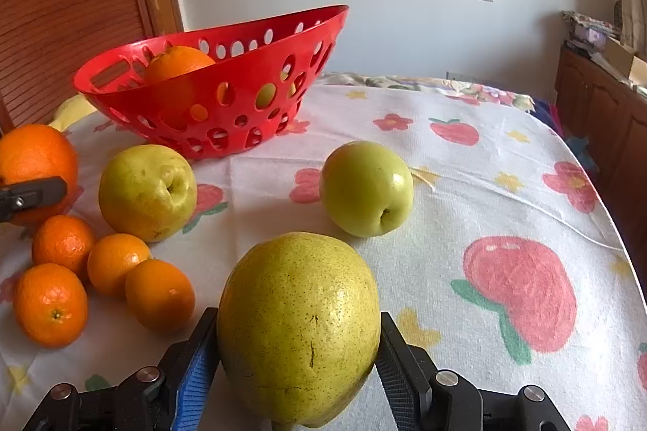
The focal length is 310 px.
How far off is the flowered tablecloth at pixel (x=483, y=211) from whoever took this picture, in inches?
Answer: approx. 7.0in
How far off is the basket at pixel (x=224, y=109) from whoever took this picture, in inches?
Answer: approx. 7.3in
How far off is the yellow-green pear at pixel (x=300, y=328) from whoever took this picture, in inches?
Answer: approx. 3.3in
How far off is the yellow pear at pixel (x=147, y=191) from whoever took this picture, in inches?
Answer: approx. 5.8in
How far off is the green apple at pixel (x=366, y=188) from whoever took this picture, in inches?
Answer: approx. 5.7in
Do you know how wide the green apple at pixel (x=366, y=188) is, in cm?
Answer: approx. 4.9cm
